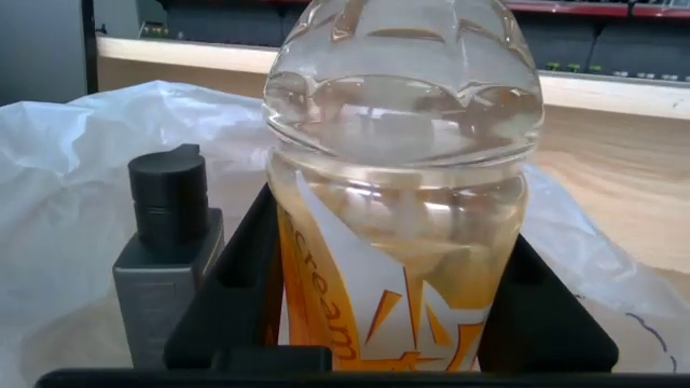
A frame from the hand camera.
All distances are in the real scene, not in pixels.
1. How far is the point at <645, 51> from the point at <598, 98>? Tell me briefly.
176.2 cm or so.
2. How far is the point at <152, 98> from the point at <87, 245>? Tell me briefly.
8.5 cm or so.
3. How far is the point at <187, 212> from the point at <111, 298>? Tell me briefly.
8.1 cm or so.
